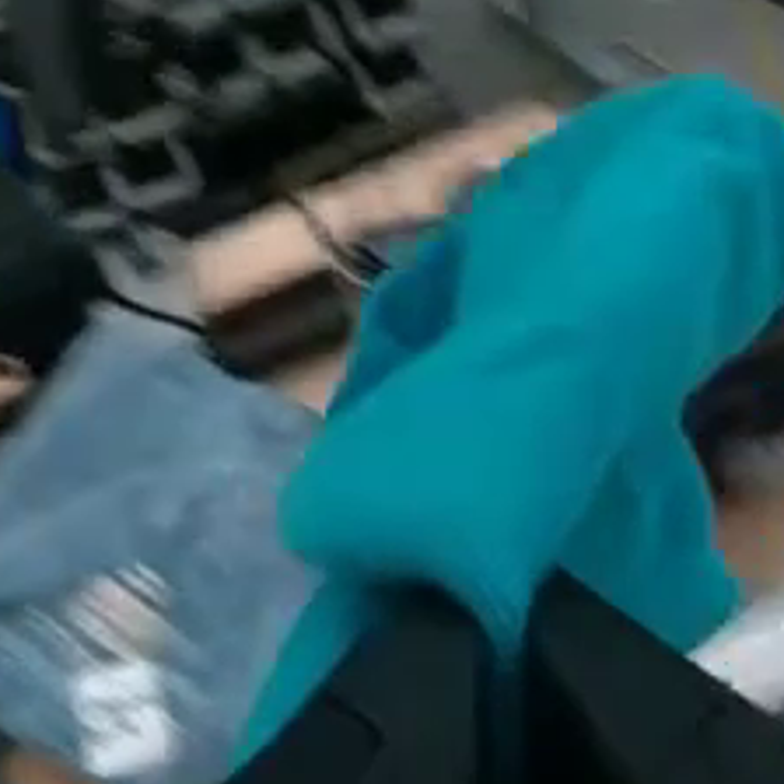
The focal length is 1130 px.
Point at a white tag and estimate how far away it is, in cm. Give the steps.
Position in the image: (124, 715)
Edges: (114, 667), (132, 774)
Span in the image = sqrt((132 - 114)**2 + (774 - 667)**2) = 109 px
True span ~ 4.9 cm
Depth = focal length * true span / span in the image = 1130 * 4.9 / 109 = 50.8 cm
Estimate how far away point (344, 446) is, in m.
0.10
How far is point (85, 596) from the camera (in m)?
0.55
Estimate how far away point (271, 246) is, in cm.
82.7
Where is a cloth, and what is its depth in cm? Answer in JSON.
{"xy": [495, 467], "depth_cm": 9.7}
